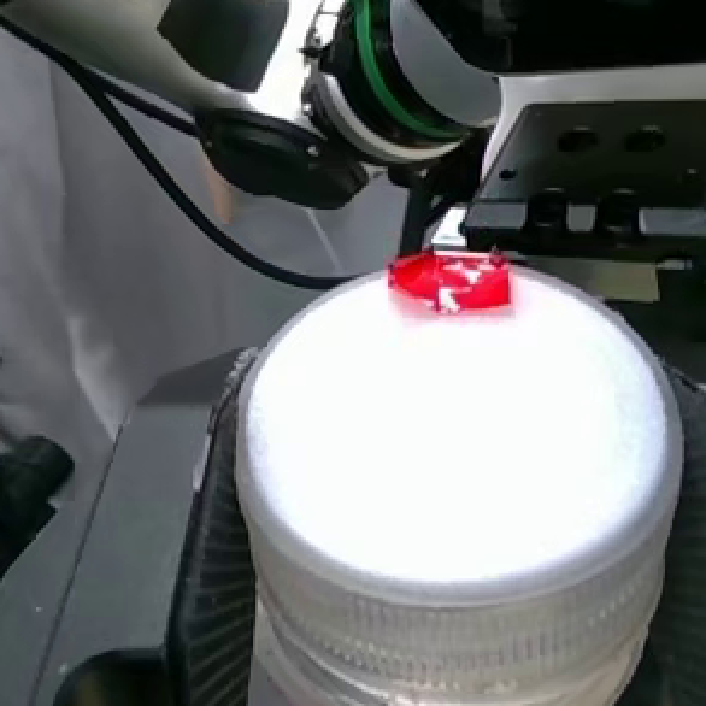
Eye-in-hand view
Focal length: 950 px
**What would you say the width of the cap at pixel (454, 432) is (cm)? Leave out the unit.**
3.4

